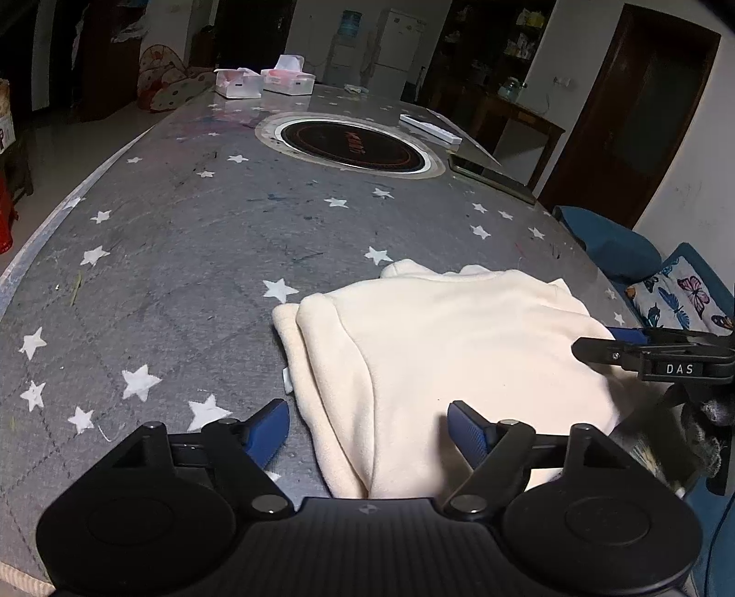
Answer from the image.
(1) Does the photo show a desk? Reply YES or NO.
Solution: YES.
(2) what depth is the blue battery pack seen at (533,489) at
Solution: There isn't a blue battery pack in this view.
